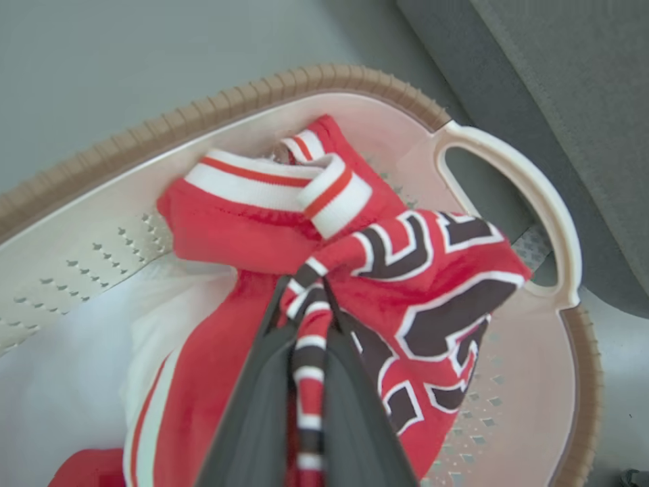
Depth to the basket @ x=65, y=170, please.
11.2 cm.
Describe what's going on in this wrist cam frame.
The gripper's dark fingers are at a red garment with black and white markings, which is bunched up above a laundry basket. More red and white clothing is in the basket, which is pale with a tan ribbed rim and a white handle. A plain grey floor and a dark grey object are visible around it.
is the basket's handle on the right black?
No, it's white.
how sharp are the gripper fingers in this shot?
Blurry, out of focus.
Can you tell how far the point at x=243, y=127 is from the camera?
15.7 cm.
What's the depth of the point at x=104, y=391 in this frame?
17.6 cm.
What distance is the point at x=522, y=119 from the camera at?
28.6 cm.
